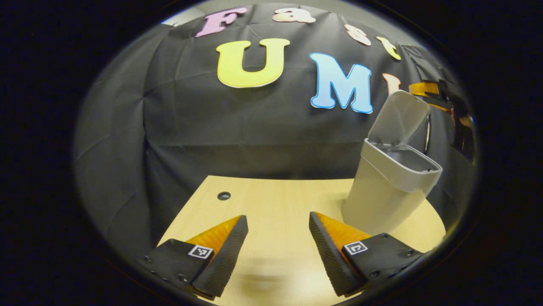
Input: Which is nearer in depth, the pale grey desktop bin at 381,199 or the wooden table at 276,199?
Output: the pale grey desktop bin
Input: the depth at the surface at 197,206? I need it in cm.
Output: about 45.7 cm
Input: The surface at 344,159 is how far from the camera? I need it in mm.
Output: about 658 mm
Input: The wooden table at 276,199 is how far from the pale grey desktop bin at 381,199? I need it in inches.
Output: about 15.5 in
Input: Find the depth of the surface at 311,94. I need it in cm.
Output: about 54.5 cm
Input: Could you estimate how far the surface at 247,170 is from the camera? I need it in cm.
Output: about 71.1 cm
